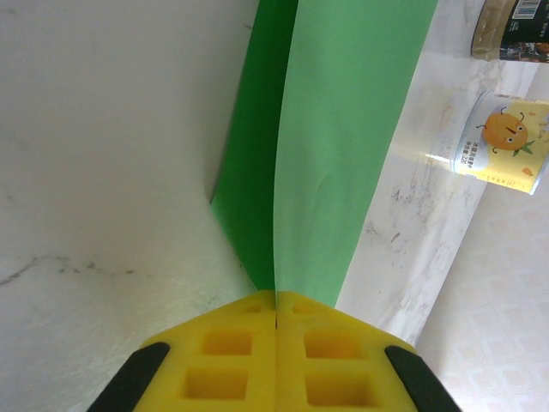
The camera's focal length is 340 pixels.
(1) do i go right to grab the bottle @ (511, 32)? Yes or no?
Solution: Yes.
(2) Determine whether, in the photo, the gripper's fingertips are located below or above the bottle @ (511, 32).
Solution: Below.
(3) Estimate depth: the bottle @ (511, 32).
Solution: ~19.1 centimetres.
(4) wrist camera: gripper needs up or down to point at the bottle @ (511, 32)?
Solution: Up.
